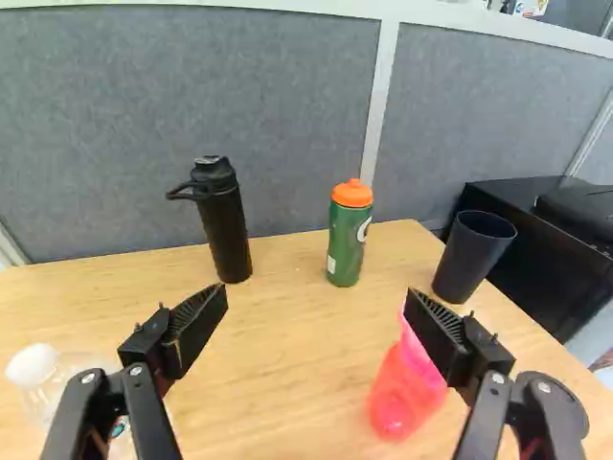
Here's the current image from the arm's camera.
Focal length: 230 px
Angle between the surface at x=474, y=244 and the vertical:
8 deg
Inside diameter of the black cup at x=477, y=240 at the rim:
0.085 meters
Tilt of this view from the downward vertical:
57 deg
